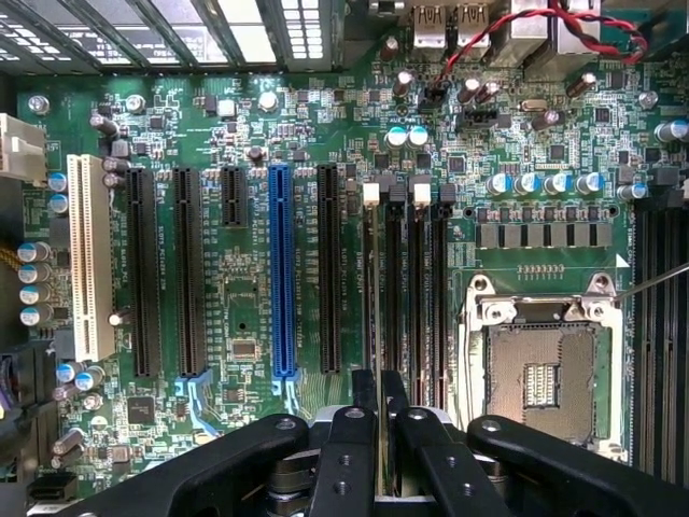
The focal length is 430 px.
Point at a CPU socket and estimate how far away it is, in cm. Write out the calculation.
Pixel: (538, 377)
Endpoints: (457, 368), (622, 366)
Size in pixels = √((622 - 457)² + (368 - 366)²) = 165 px
Actual size ≈ 7.7 cm
Depth = focal length × actual size / size in pixels = 430 × 7.7 / 165 = 20.1 cm
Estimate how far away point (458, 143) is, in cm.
18.9
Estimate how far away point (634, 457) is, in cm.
19.5
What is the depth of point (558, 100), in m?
0.19
